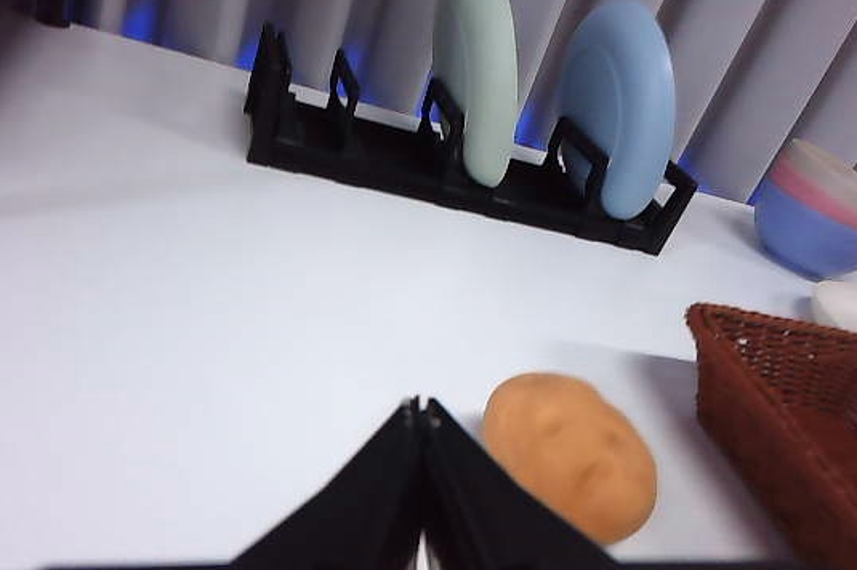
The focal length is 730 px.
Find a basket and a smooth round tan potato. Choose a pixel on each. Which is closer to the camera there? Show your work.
Basket: at (812, 407), depth ≈ 51.0 cm
Smooth round tan potato: at (566, 444), depth ≈ 31.5 cm
Depths: 31.5 < 51.0
Answer: smooth round tan potato
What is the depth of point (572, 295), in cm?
57.1
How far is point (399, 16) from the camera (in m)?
0.763
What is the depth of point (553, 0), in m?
0.780
